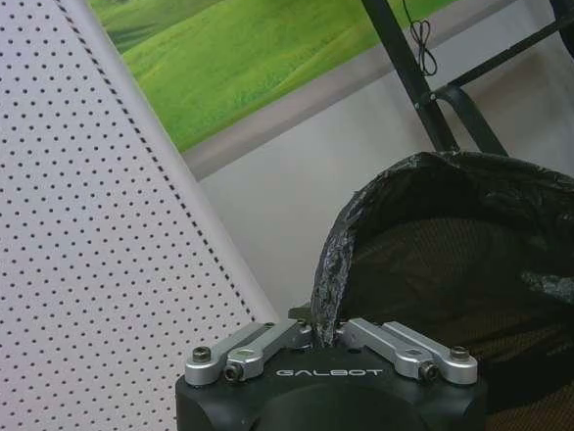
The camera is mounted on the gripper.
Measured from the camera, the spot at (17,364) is 47.5 cm away.
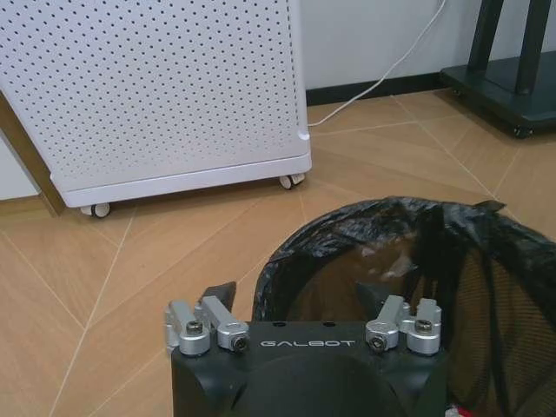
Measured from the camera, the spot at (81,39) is 56.5 cm away.
